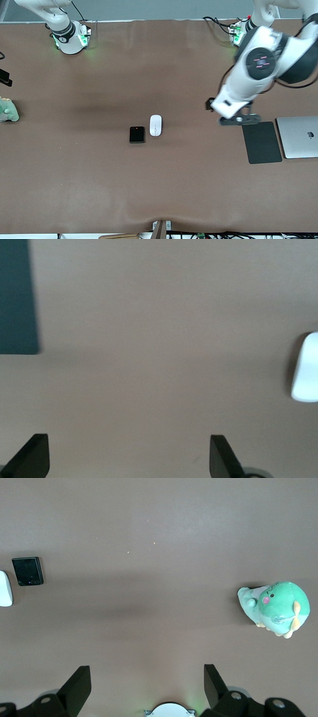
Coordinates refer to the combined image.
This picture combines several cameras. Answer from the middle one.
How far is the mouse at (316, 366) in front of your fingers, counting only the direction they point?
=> Estimated 24.4 cm.
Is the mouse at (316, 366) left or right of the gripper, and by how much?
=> My estimate is 26.5 cm to the right.
